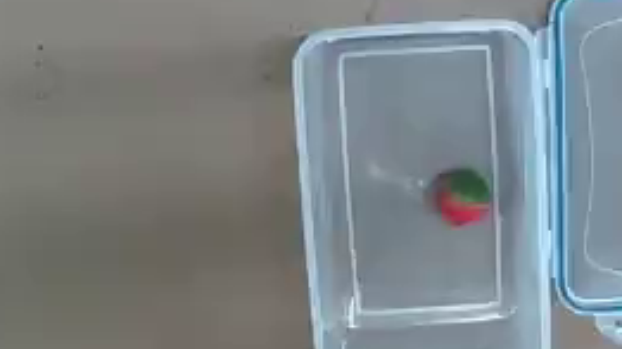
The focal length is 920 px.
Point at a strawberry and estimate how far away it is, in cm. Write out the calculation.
Location: (459, 195)
Edge pixels: (430, 198), (490, 198)
Size in pixels = 490 - 430 = 60 px
Physical size ≈ 3.5 cm
Depth = focal length * physical size / size in pixels = 920 * 3.5 / 60 = 53.7 cm
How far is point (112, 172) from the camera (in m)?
0.55
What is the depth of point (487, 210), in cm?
55.3
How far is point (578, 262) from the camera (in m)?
0.56
